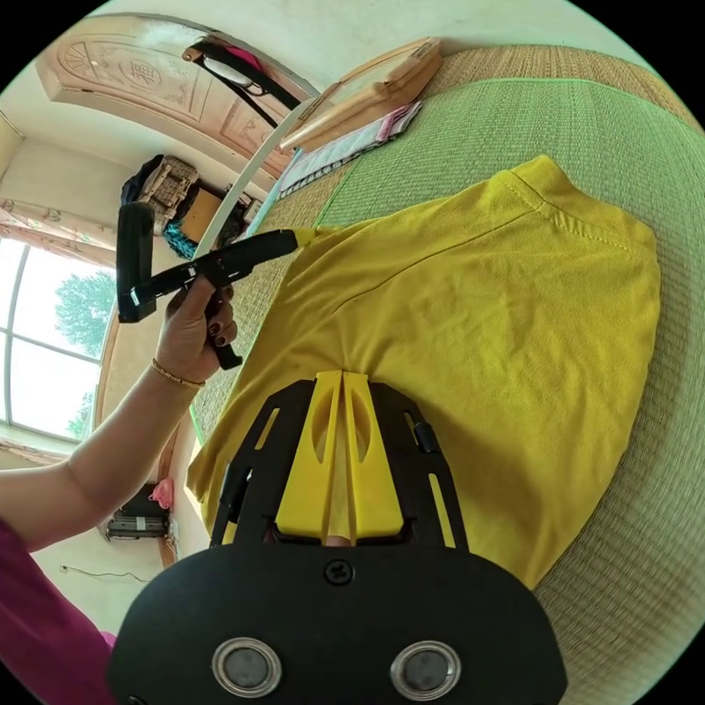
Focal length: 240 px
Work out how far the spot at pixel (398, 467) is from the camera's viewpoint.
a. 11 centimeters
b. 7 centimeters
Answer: b. 7 centimeters
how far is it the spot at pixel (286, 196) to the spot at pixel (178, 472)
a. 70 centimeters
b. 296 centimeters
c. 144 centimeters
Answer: b. 296 centimeters
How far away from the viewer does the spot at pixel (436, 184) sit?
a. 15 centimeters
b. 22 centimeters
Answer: b. 22 centimeters
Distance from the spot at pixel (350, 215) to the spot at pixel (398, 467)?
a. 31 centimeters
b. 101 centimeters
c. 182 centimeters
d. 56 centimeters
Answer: a. 31 centimeters
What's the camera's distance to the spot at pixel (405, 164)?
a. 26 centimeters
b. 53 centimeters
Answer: a. 26 centimeters
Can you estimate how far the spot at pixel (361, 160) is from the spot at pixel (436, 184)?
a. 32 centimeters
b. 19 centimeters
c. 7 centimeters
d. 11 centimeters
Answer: b. 19 centimeters
